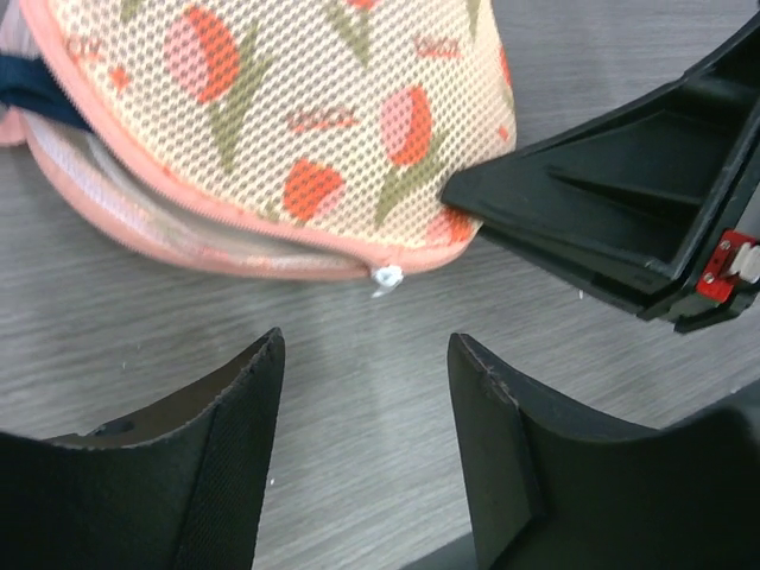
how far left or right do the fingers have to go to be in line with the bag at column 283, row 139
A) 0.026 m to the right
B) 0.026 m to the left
B
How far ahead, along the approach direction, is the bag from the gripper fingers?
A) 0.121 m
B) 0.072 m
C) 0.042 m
C
